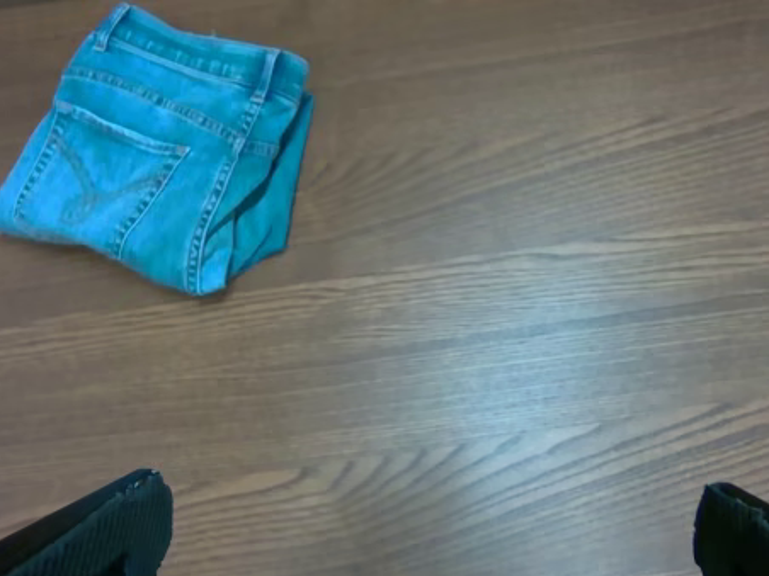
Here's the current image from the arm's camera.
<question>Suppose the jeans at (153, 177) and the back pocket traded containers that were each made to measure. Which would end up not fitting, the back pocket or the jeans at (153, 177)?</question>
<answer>the jeans</answer>
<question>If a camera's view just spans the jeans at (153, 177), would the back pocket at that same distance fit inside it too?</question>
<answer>yes</answer>
